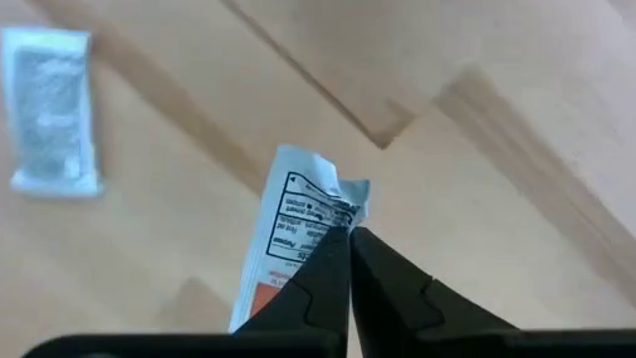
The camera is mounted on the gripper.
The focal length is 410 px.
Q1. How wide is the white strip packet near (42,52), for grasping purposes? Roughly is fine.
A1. 3 cm

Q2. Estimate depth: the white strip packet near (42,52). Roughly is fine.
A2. Around 14 cm.

